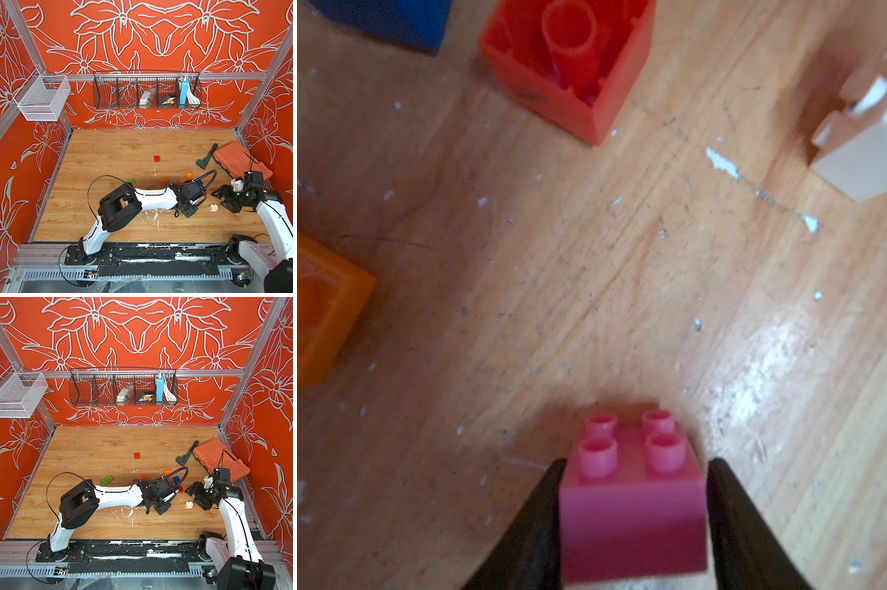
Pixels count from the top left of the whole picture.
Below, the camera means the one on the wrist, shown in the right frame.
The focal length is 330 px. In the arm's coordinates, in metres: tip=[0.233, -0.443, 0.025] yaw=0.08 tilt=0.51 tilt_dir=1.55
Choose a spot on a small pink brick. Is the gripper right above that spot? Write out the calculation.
Small pink brick: at (632, 518)
Spot straight below the gripper: (637, 475)
Offset right in the picture ~ -0.003 m
Offset up in the picture ~ 0.002 m
Picture right, in the arm's axes = (cos(yaw), sin(yaw)) = (cos(0.08), sin(0.08)) = (0.997, 0.080)
Picture up, in the arm's axes = (-sin(yaw), cos(yaw)) = (-0.080, 0.997)
Move = offset right * picture right + offset up * picture up = -0.003 * (0.997, 0.080) + 0.002 * (-0.080, 0.997) = (-0.003, 0.002) m
Goal = tip + move = (0.233, -0.443) + (-0.003, 0.002) = (0.230, -0.441) m
Distance to move = sqrt((-0.003)**2 + 0.002**2) = 0.004 m
Lined up (within 0.02 m)? 0.004 < 0.02, so yes
